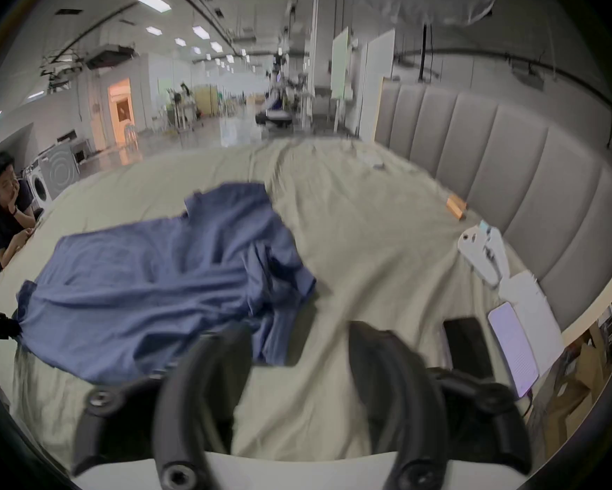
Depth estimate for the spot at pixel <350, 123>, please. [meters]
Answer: 2.831 meters
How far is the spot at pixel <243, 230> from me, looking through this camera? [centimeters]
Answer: 30.6 centimeters
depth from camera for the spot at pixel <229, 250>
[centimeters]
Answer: 27.6 centimeters
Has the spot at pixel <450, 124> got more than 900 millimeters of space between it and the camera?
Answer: No
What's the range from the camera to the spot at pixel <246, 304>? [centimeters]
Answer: 21.1 centimeters
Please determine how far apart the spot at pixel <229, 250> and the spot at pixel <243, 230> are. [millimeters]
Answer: 45 millimeters
